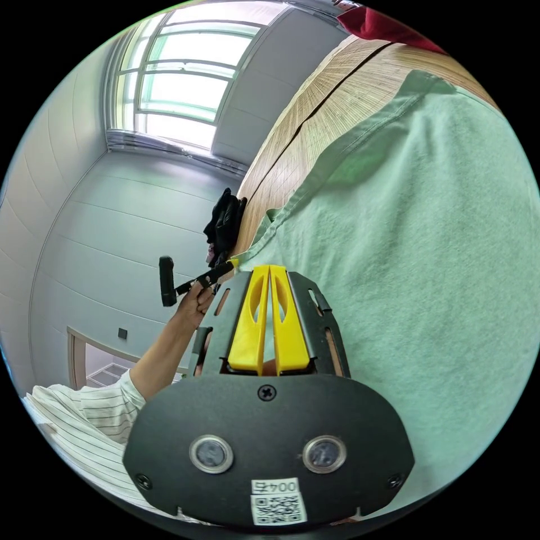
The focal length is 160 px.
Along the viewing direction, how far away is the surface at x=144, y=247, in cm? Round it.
172 cm
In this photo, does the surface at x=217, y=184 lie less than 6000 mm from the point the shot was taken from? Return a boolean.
true
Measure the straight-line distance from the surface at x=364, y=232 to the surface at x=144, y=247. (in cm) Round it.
244 cm
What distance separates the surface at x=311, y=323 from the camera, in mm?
75 mm
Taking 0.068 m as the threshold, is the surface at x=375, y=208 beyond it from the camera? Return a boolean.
true
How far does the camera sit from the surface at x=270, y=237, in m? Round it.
0.39 m
